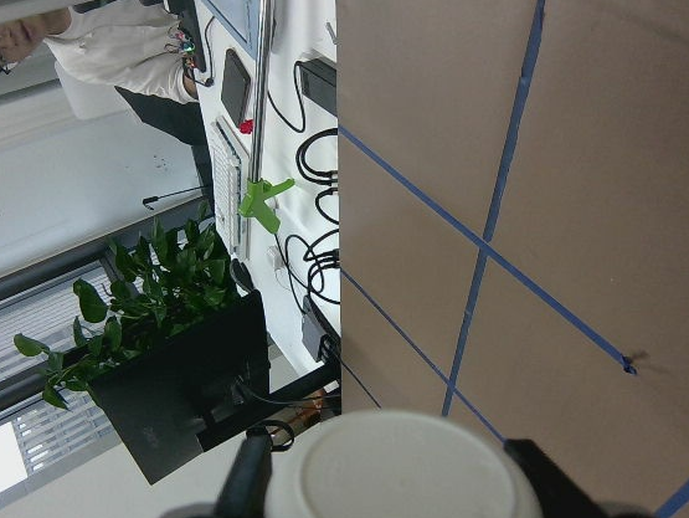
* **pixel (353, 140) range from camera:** 0.650 m
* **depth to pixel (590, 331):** 0.464 m
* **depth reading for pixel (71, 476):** 2.515 m
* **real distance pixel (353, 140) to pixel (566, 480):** 0.554 m
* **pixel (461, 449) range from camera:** 0.128 m
